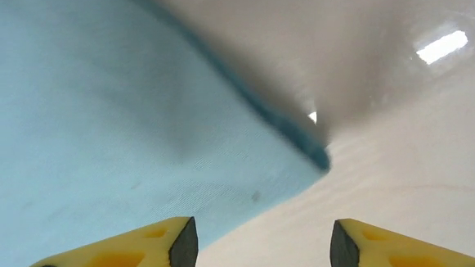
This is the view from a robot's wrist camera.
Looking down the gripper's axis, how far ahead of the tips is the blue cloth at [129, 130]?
Close to 3.4 cm.
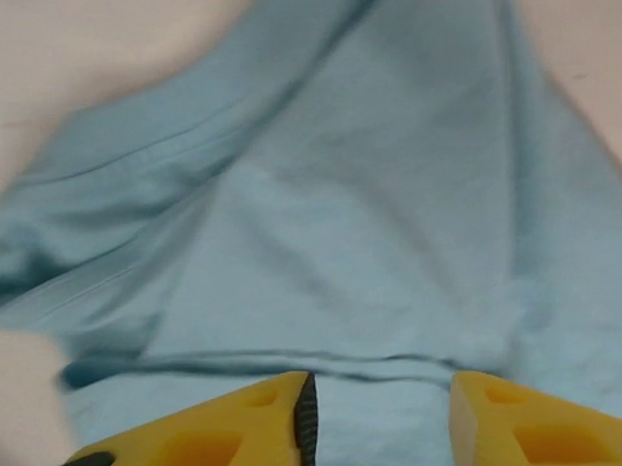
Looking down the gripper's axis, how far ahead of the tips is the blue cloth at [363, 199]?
Close to 10.0 cm.
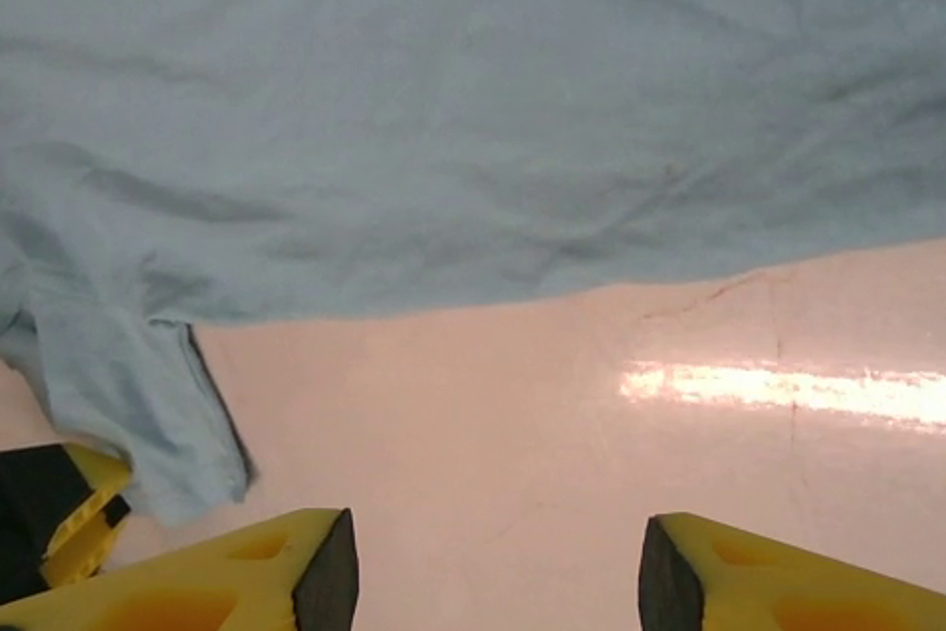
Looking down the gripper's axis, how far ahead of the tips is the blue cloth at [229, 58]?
Close to 20.9 cm.
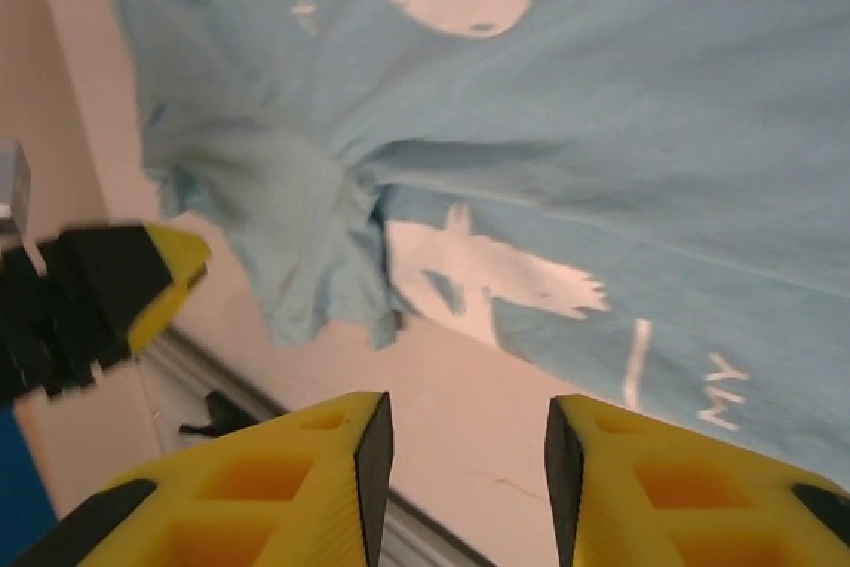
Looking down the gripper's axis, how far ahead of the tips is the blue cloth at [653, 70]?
Close to 11.6 cm.
